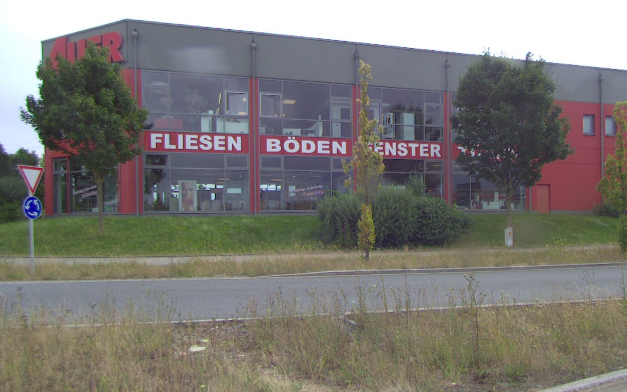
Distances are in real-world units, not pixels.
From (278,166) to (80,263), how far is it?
15.5m

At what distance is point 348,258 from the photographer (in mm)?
13762

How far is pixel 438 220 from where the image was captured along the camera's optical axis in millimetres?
20311

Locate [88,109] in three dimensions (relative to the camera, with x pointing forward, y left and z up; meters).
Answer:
(17.09, 8.72, 3.20)

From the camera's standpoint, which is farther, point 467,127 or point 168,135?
point 168,135

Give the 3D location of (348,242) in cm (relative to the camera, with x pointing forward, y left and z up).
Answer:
(1903, -157, -197)

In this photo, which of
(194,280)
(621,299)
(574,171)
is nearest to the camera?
(621,299)

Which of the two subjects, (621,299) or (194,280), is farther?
(194,280)

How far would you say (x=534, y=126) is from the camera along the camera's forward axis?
21.5m

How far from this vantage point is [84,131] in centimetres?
1716

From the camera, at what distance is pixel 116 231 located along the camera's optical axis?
742 inches

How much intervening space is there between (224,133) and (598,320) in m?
22.9

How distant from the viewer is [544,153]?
73.9 ft

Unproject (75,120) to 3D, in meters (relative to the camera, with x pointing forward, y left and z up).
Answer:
(18.10, 9.79, 2.94)

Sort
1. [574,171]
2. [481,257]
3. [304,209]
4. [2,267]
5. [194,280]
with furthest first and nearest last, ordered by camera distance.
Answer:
[574,171]
[304,209]
[481,257]
[2,267]
[194,280]

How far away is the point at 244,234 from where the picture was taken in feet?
61.8

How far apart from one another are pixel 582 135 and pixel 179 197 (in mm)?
29976

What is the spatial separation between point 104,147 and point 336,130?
16189mm

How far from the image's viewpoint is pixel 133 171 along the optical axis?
2477cm

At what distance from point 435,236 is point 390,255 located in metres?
6.50

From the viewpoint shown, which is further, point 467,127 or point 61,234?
point 467,127

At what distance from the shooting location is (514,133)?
75.5ft

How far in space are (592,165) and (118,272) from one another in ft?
114
